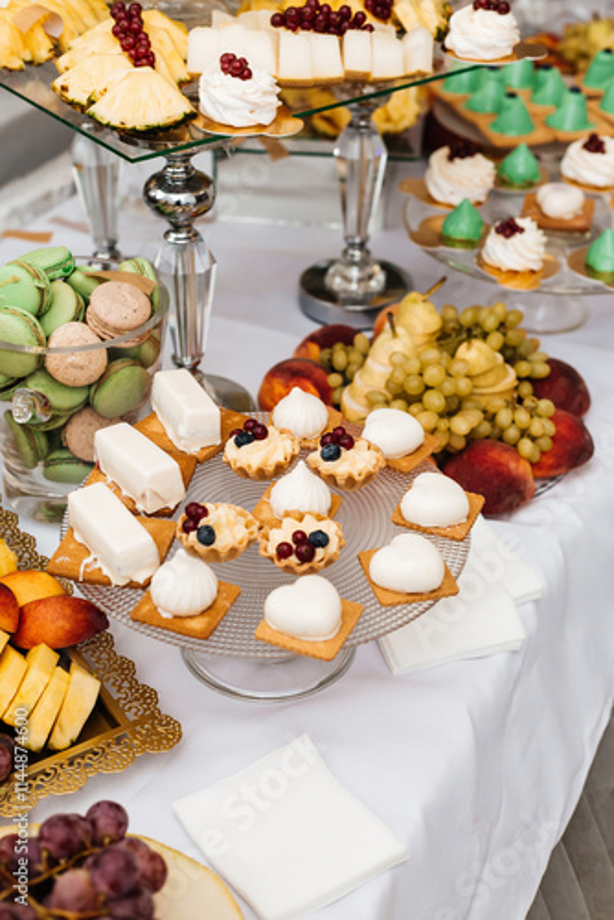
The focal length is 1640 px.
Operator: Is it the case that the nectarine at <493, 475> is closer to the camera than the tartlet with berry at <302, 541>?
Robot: no
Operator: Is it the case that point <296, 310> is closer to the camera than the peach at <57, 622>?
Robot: no
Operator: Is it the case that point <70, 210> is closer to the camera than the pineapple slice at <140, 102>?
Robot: no
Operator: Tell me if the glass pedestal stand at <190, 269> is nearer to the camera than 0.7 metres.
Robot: no
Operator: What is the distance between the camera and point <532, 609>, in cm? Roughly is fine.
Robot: about 134 centimetres
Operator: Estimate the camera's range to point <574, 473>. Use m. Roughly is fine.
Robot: about 1.50 metres
